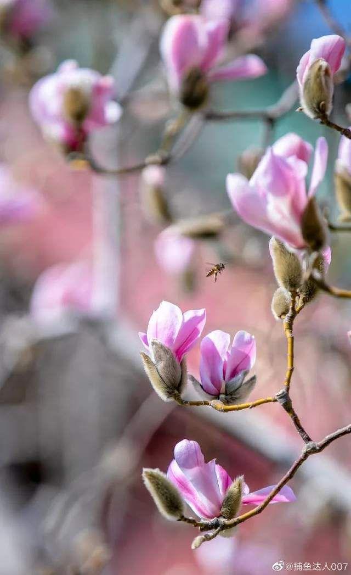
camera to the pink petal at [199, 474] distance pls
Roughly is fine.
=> 45 cm
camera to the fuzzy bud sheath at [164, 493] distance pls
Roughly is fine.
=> 45 cm
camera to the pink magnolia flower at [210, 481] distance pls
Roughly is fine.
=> 45 cm
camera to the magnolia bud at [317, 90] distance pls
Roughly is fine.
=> 45 cm
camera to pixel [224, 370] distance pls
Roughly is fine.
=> 47 cm
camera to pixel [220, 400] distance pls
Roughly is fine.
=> 47 cm
